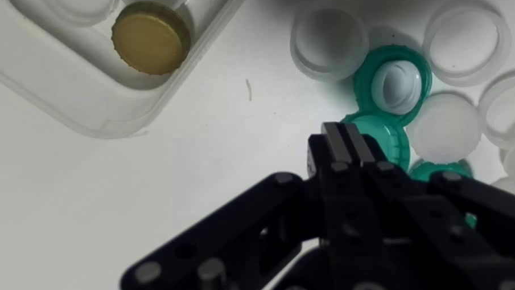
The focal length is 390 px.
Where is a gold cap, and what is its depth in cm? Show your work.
Position in the image: (150, 40)
Endpoints: (117, 17), (185, 58)
Apparent size = √((185 - 117)² + (58 - 17)²) = 79 px
Real size ≈ 3.8 cm
Distance from the camera = focal length × real size / apparent size = 390 × 3.8 / 79 = 18.8 cm
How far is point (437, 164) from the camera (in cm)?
22.6
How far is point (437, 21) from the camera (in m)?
0.20
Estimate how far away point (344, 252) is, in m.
0.08
